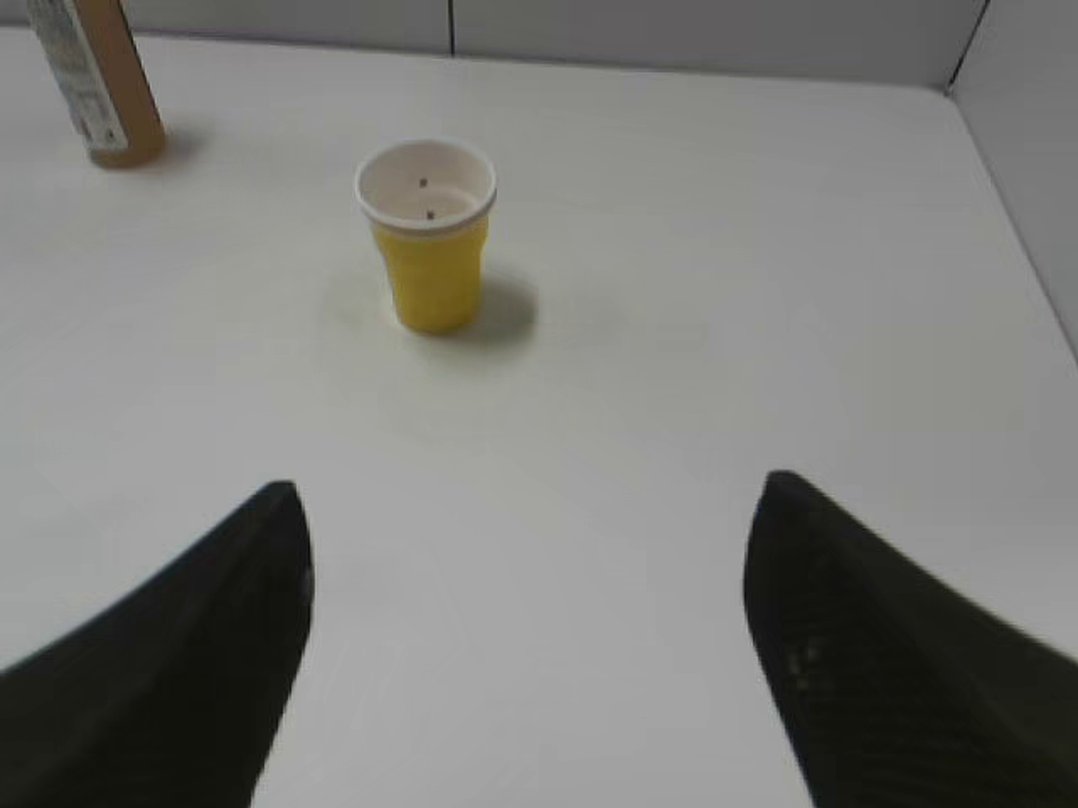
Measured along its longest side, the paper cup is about 10 cm.
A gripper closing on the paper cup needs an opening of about 6 cm.
